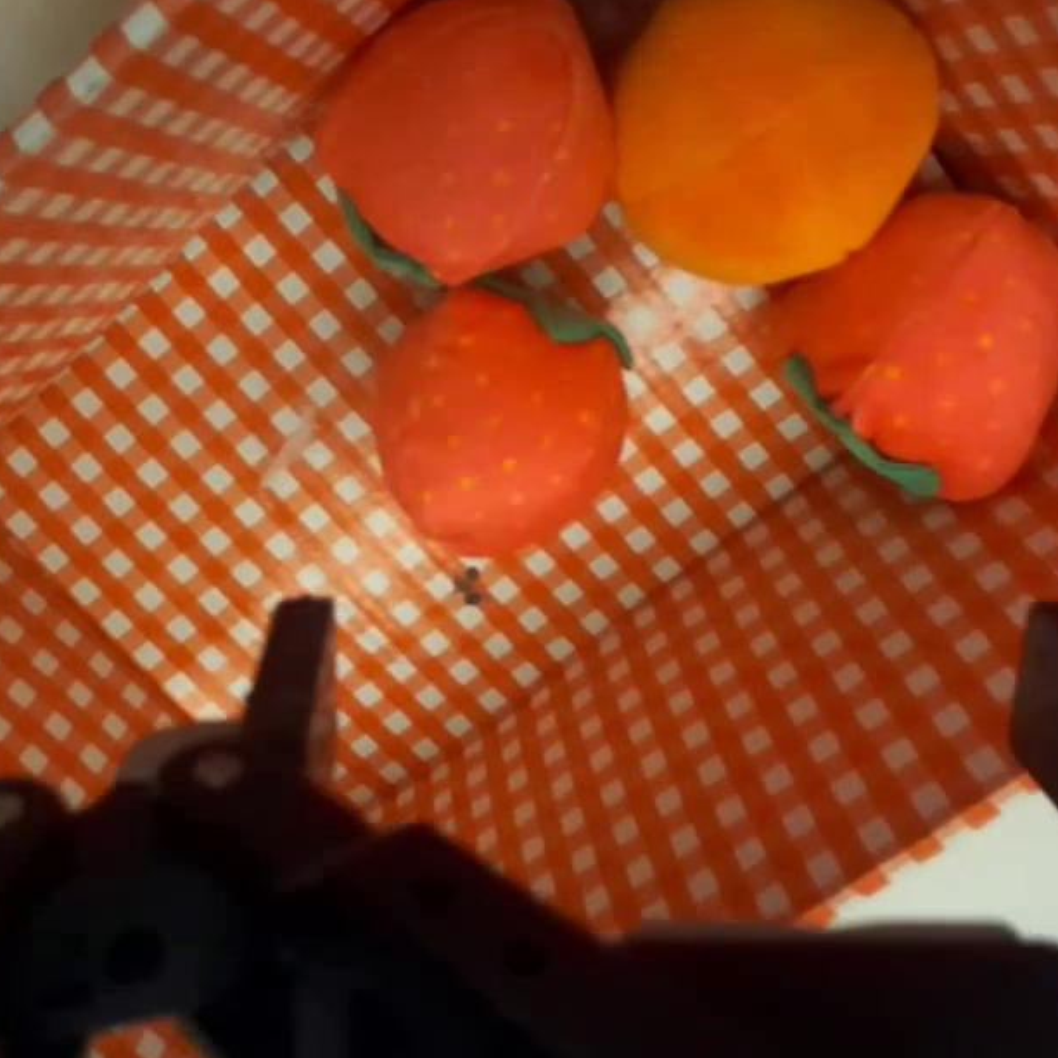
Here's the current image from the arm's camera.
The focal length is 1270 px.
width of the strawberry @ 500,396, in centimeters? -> 5.0
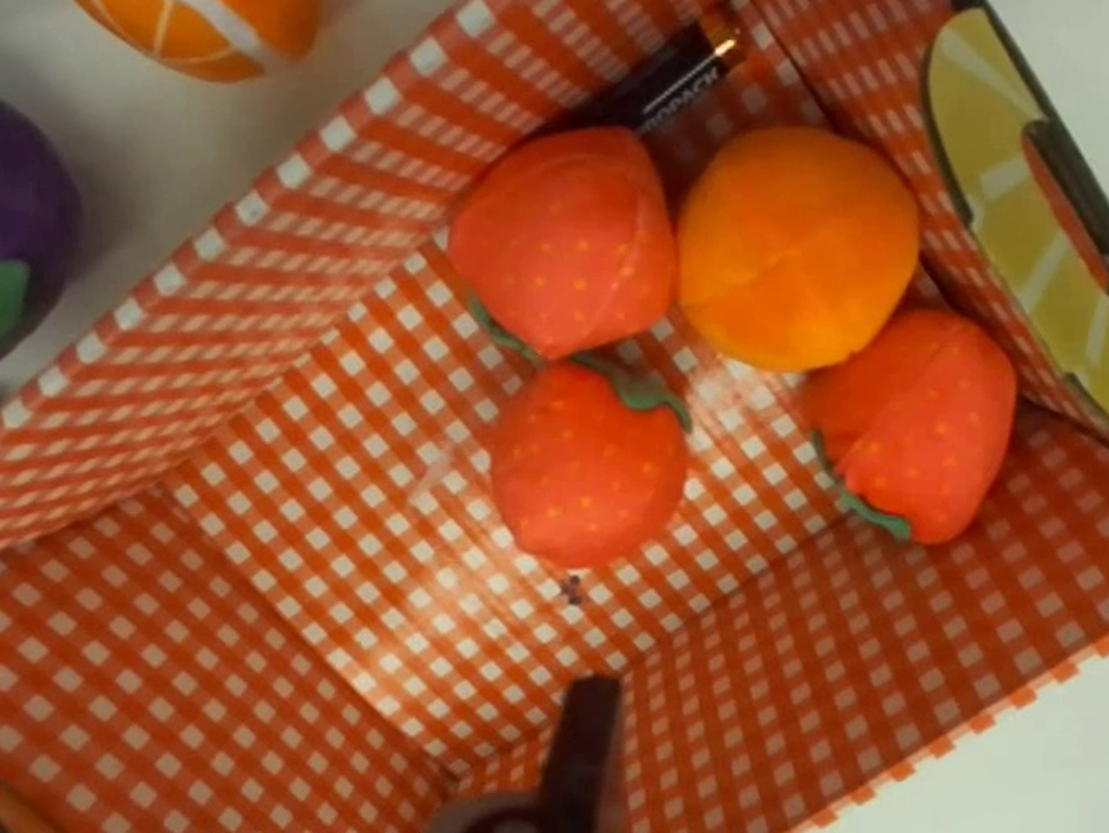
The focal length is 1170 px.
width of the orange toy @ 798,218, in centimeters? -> 5.5
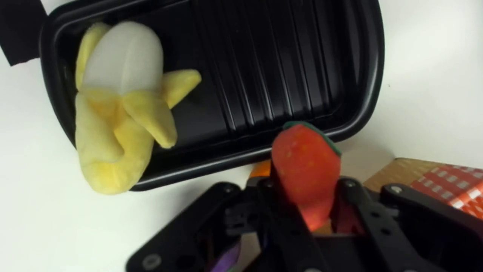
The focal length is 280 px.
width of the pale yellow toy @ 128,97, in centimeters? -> 7.2
